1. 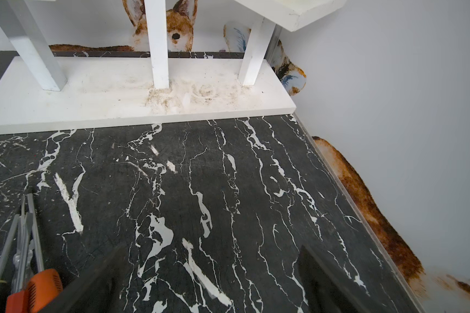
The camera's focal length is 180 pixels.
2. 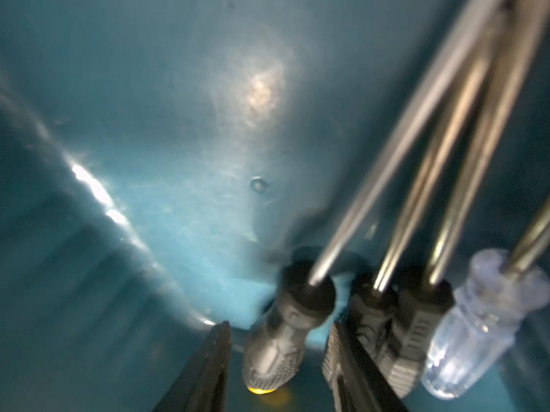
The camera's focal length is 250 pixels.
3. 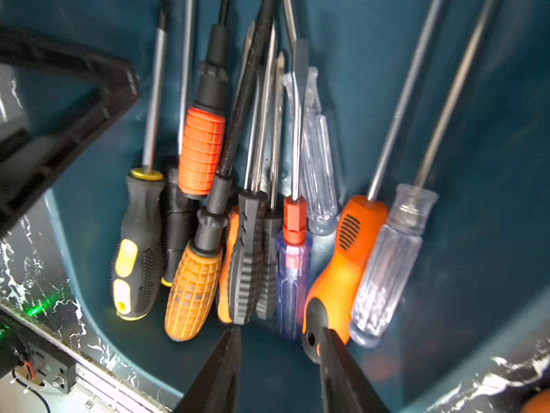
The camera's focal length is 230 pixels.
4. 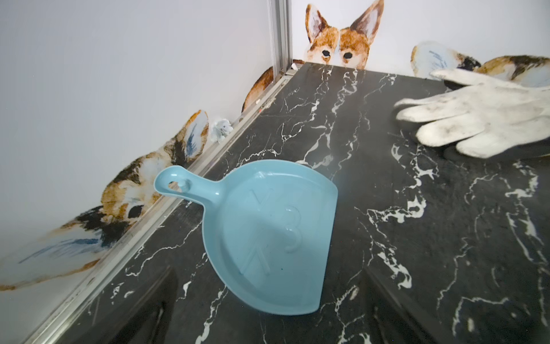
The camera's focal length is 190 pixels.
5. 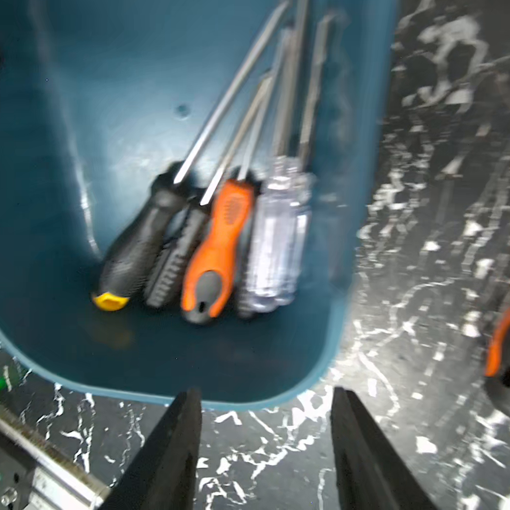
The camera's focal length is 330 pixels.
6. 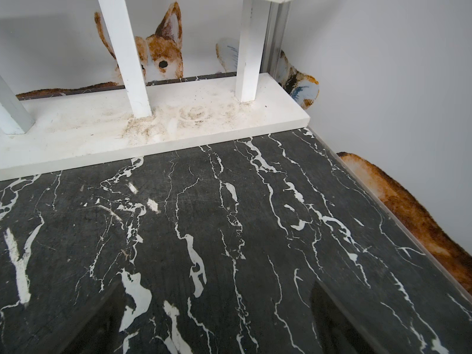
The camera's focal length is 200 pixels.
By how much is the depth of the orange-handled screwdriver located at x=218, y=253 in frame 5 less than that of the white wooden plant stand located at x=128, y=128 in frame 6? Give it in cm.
7.6cm
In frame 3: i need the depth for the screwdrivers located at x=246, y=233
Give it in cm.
12.5cm
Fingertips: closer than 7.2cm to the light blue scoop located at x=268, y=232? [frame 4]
no
